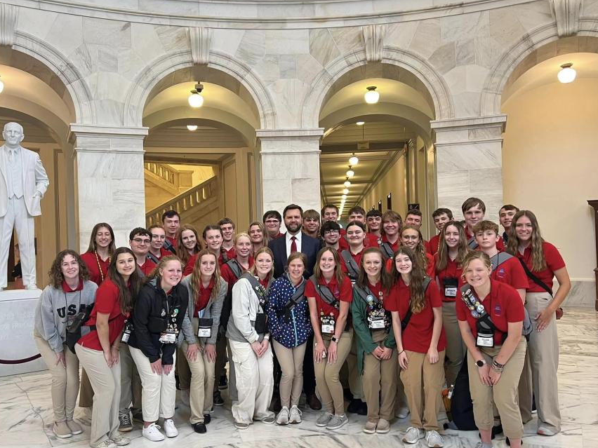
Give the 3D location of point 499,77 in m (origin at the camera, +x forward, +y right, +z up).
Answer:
(8.80, 3.27, 2.39)

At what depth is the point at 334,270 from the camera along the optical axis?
463 cm

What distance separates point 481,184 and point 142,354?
252 inches

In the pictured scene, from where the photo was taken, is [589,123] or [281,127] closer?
[281,127]

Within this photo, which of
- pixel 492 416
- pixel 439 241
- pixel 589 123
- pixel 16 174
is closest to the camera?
pixel 492 416

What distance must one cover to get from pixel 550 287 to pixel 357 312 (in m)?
1.57

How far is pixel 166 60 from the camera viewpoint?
887 centimetres

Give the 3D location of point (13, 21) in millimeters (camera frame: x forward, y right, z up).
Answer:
(7946, -4255, 3023)

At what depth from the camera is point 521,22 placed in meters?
8.74

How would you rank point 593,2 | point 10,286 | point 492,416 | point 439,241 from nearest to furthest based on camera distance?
1. point 492,416
2. point 439,241
3. point 593,2
4. point 10,286

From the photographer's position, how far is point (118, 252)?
4236 mm

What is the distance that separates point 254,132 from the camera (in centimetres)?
1264

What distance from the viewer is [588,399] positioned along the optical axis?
5.11 m

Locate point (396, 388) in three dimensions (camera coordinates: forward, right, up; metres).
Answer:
(4.45, 0.81, -1.38)

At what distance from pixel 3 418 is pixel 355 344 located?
333 cm

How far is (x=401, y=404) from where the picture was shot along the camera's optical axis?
15.9ft

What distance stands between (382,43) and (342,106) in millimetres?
2804

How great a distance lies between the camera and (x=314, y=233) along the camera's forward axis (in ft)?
18.8

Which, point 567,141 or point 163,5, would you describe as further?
point 567,141

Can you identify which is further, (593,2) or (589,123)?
(589,123)

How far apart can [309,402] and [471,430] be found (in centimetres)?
148

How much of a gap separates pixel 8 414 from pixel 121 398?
1320 mm

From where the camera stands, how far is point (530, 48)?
28.5ft
